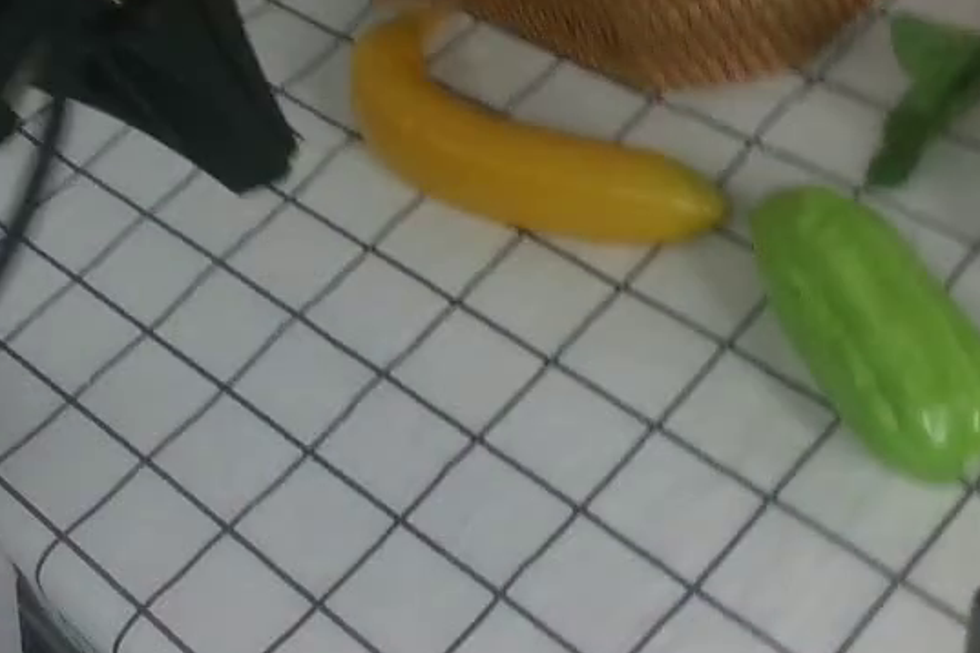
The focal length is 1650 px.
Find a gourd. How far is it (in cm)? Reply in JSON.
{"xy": [876, 323], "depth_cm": 51.3}
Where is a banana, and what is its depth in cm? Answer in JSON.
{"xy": [535, 177], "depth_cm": 60.6}
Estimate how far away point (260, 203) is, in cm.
67.3
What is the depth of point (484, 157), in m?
0.62
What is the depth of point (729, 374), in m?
0.56
